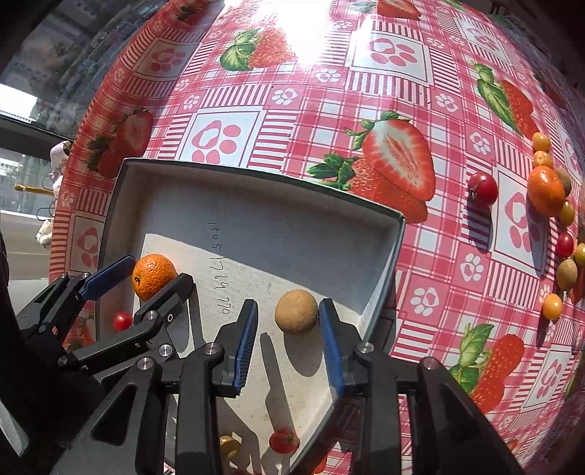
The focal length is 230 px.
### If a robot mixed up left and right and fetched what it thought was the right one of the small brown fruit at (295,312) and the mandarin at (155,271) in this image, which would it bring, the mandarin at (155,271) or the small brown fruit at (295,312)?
The mandarin.

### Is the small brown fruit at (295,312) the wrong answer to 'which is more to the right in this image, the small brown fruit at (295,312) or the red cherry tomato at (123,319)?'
No.

